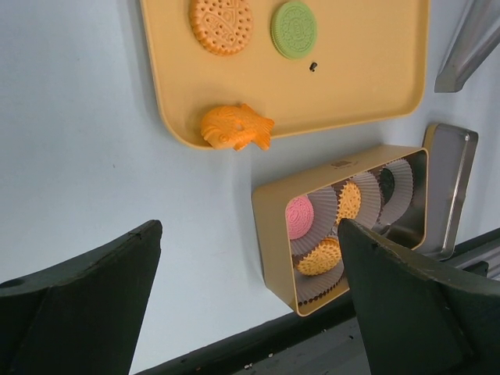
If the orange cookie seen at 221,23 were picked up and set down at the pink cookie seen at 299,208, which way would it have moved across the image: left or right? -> Right.
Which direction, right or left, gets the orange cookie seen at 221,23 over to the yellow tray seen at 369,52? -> Right.
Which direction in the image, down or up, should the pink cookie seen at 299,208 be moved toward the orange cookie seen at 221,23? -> Up.
